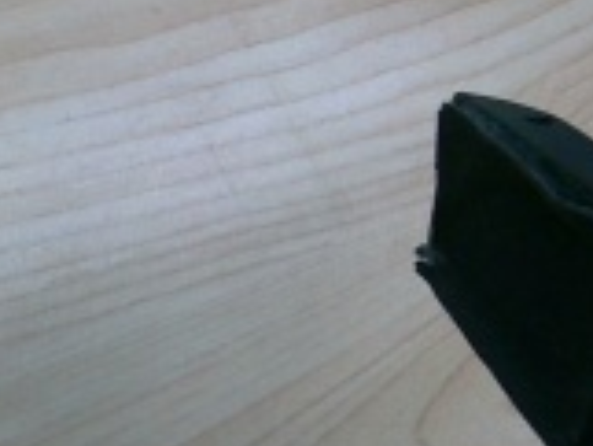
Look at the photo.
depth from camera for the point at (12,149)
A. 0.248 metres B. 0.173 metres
B.
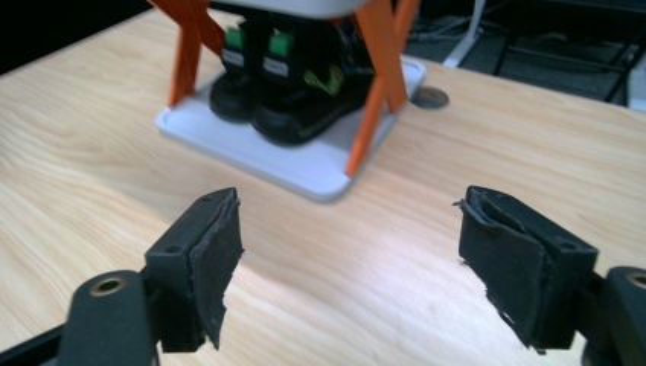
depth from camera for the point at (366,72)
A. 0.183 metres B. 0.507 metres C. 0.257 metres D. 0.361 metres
D.
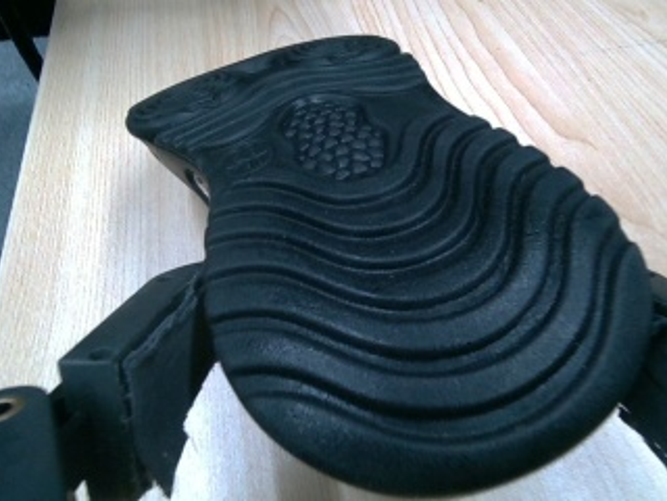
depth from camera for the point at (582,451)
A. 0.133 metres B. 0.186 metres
A.
